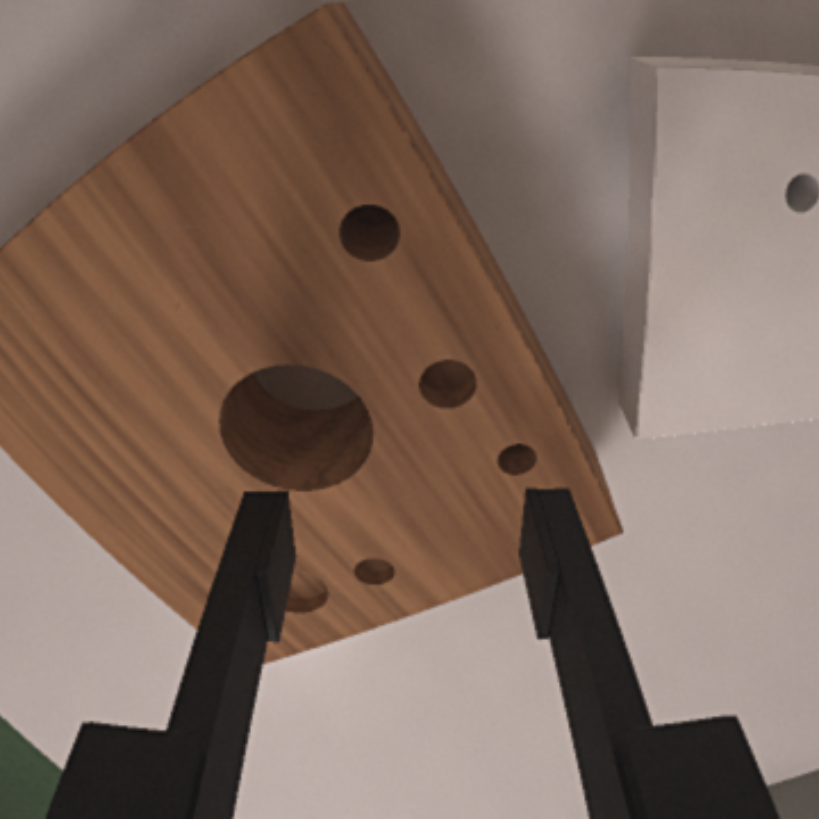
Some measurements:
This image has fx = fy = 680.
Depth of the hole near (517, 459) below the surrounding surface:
0.011 metres
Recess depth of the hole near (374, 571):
0.005 metres
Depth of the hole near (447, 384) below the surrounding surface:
0.008 metres
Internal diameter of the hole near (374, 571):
0.011 metres
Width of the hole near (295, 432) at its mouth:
0.037 metres
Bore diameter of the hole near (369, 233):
0.012 metres
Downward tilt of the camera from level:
55 degrees
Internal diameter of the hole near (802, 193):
0.010 metres
